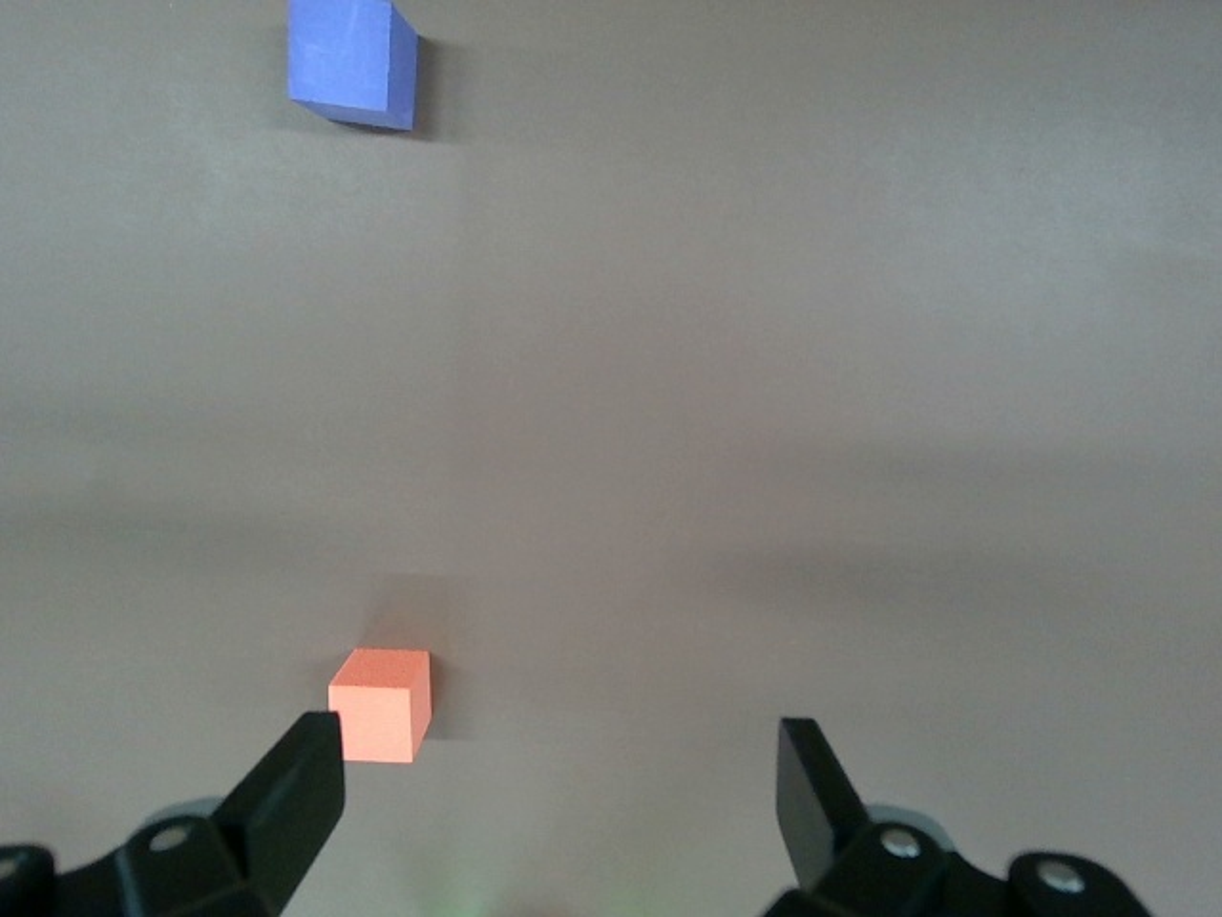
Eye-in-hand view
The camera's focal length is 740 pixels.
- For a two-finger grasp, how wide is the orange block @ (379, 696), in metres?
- 0.076 m.
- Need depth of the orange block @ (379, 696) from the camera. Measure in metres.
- 0.544 m.
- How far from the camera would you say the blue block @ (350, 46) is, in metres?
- 0.434 m.
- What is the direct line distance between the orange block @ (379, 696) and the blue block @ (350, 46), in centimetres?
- 43.4 cm.
